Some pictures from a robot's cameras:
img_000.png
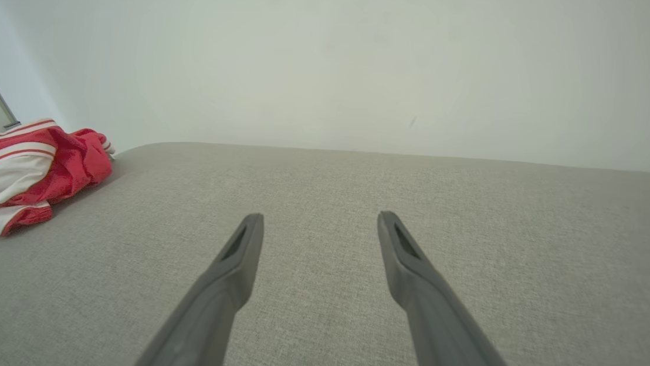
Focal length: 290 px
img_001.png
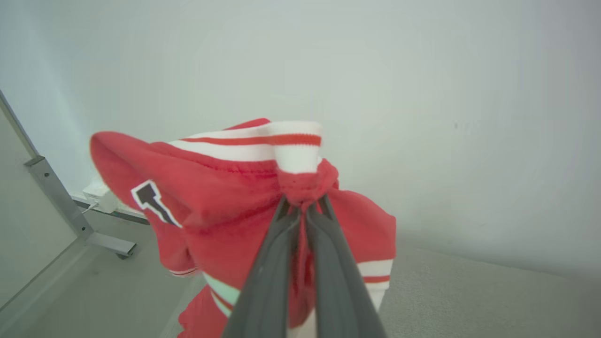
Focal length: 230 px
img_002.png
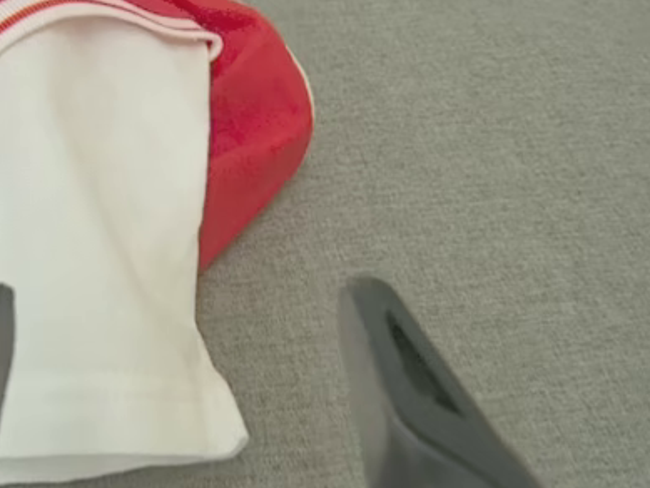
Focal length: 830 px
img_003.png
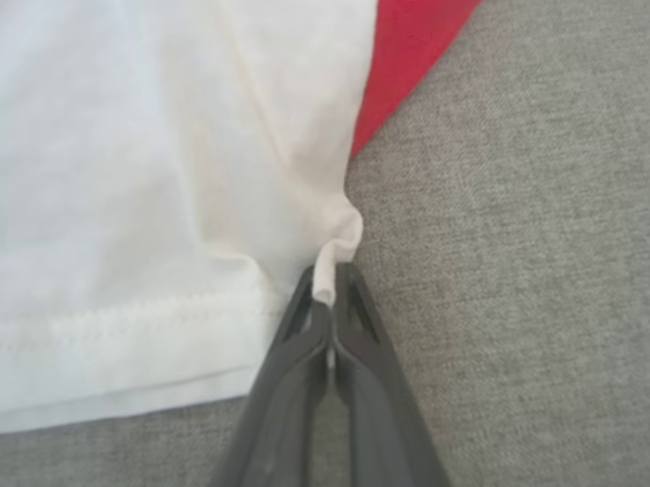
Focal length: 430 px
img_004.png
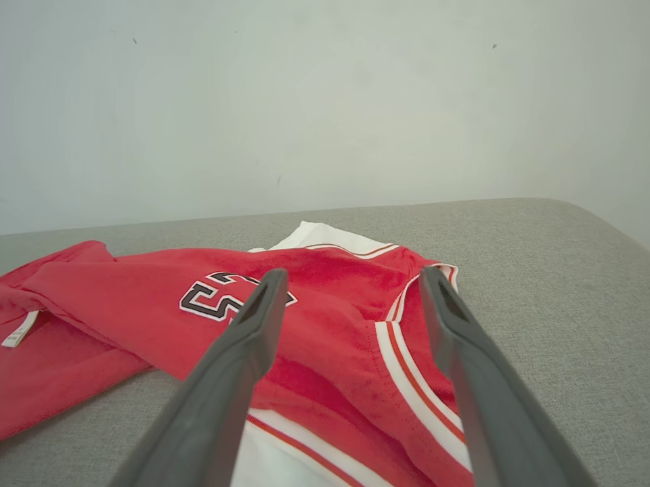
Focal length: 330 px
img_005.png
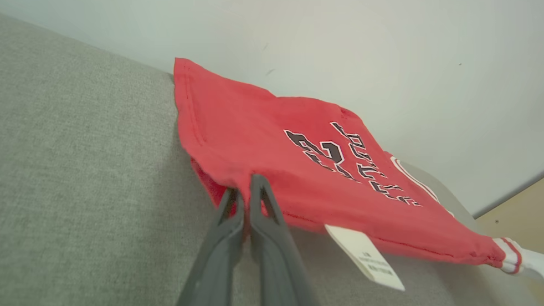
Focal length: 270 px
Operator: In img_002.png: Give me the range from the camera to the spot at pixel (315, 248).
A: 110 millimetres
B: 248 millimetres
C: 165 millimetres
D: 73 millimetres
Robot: B
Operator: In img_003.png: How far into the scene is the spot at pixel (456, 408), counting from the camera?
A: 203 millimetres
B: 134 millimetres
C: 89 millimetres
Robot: C
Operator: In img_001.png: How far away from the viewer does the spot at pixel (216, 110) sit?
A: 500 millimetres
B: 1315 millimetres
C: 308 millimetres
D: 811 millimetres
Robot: A
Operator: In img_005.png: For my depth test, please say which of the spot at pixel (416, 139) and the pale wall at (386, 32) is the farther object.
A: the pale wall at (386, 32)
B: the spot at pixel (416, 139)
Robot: B
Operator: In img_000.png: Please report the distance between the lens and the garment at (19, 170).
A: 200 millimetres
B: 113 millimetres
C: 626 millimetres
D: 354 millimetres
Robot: D
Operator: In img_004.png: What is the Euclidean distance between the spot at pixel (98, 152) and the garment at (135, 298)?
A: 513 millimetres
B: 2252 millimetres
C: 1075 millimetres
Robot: A
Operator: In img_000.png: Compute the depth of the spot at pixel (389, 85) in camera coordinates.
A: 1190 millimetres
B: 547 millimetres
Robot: B
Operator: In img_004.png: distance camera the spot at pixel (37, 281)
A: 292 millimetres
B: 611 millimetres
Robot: A
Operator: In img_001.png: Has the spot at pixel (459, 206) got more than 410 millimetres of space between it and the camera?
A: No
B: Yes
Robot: B
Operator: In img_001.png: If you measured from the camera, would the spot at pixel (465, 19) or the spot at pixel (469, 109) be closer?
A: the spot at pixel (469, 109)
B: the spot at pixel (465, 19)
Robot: B
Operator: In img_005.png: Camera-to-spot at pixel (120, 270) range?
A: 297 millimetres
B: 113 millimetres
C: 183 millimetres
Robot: B
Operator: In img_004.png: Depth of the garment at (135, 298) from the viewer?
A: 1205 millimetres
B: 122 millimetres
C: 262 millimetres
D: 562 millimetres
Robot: C
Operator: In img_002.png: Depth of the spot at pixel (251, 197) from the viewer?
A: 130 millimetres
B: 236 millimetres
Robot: B
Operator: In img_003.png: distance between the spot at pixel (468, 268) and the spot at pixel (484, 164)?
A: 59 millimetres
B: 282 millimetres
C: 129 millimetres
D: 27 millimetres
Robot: D
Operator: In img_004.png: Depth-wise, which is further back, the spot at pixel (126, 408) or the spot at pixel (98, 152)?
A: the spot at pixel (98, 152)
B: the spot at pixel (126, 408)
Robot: A
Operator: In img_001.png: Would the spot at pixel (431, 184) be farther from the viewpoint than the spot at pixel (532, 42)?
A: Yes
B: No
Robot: A
